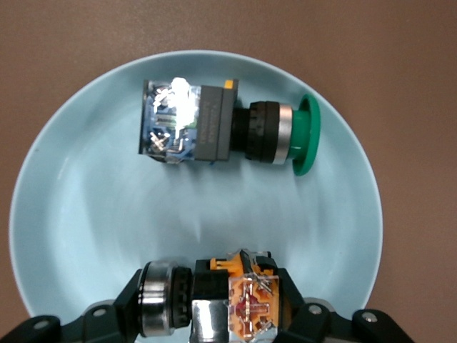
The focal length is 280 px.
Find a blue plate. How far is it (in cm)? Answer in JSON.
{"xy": [101, 210], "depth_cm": 15.1}
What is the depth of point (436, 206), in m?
0.16
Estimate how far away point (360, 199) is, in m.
0.15
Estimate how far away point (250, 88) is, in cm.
14.1
